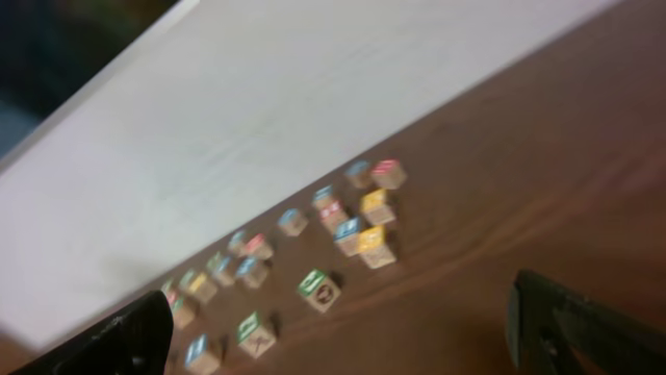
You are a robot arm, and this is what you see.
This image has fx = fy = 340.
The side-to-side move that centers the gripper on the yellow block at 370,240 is four centimetres right.
